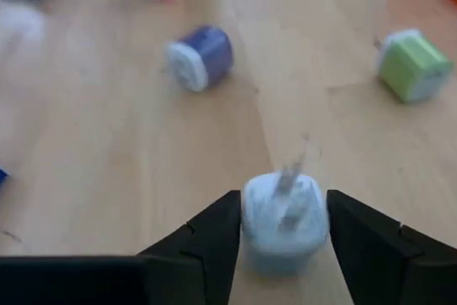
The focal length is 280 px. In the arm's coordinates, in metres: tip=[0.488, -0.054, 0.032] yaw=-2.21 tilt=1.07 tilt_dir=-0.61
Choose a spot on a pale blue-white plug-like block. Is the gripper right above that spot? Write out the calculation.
Pale blue-white plug-like block: at (283, 219)
Spot straight below the gripper: (283, 202)
Gap right in the picture ≈ -0.001 m
Gap up in the picture ≈ -0.012 m
Picture right, in the arm's axes = (cos(yaw), sin(yaw)) = (cos(-2.21), sin(-2.21)) = (-0.597, -0.803)
Picture up, in the arm's axes = (-sin(yaw), cos(yaw)) = (0.803, -0.597)
Move = gap right · picture right + gap up · picture up = -0.001 · (-0.597, -0.803) + (-0.012) · (0.803, -0.597) = (-0.009, 0.008) m
New position = tip + move = (0.488, -0.054) + (-0.009, 0.008) = (0.479, -0.046) m
Distance to move = √((-0.009)² + 0.008²) = 0.012 m
Lined up (within 0.02 m)? 0.012 < 0.02, so yes
